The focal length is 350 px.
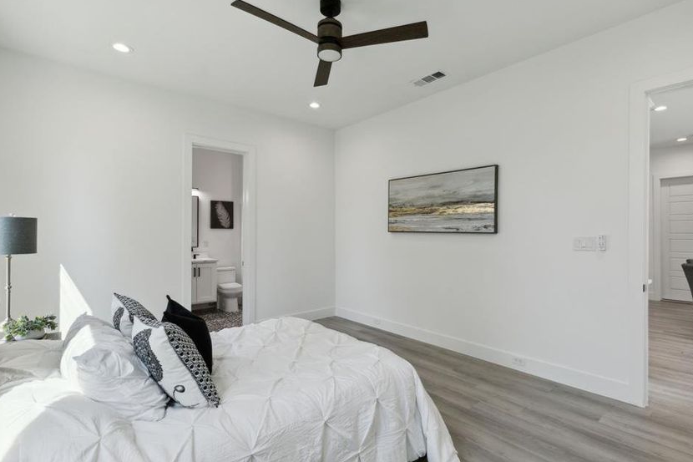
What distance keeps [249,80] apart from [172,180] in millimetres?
1411

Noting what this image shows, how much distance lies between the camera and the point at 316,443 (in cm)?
157

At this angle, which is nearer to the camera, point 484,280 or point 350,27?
point 350,27

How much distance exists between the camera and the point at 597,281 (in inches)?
114

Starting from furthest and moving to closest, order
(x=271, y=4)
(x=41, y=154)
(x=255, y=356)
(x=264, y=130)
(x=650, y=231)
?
1. (x=650, y=231)
2. (x=264, y=130)
3. (x=41, y=154)
4. (x=271, y=4)
5. (x=255, y=356)

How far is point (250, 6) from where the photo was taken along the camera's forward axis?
210 centimetres

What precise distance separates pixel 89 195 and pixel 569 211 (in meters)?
4.53

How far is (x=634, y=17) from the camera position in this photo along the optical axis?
267 cm

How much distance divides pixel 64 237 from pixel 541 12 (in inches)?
179

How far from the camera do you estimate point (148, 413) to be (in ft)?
4.73

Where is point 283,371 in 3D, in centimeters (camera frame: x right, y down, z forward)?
(-34, 76, 191)

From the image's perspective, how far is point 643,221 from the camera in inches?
105

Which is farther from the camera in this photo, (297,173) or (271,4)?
(297,173)

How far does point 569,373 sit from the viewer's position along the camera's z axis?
9.92ft

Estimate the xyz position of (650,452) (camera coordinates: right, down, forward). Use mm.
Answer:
(1849, 1343, 2105)

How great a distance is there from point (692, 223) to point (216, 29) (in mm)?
8083

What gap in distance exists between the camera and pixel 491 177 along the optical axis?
11.7 feet

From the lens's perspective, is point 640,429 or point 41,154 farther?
point 41,154

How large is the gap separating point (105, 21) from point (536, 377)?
4.66 meters

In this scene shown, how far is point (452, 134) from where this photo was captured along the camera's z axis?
398 centimetres

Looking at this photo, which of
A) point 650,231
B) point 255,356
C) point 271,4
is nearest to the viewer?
point 255,356

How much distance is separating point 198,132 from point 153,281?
1.79m

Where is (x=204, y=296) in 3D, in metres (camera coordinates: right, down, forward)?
(-2.27, 1.04, 5.69)
